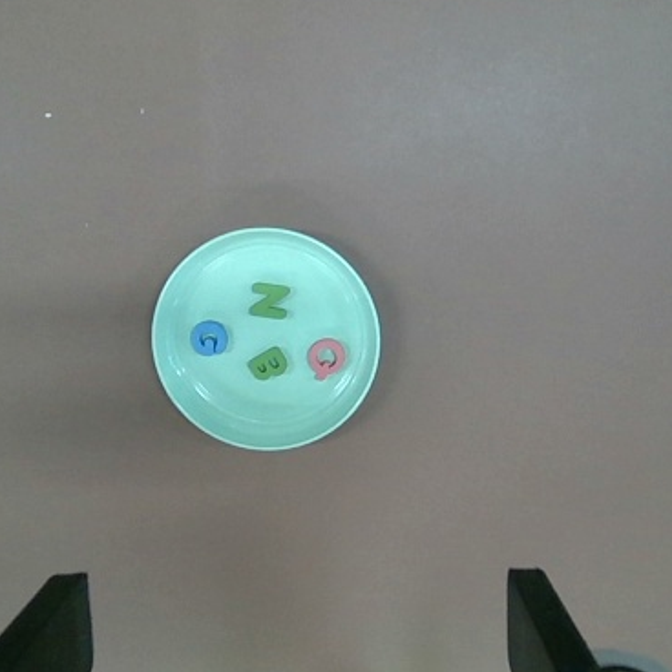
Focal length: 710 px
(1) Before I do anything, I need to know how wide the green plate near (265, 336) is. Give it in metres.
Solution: 0.198 m
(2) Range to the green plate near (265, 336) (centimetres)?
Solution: 63.7 cm
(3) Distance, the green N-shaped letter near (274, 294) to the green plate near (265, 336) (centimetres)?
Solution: 3.9 cm
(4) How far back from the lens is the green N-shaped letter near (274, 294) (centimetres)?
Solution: 62.9 cm
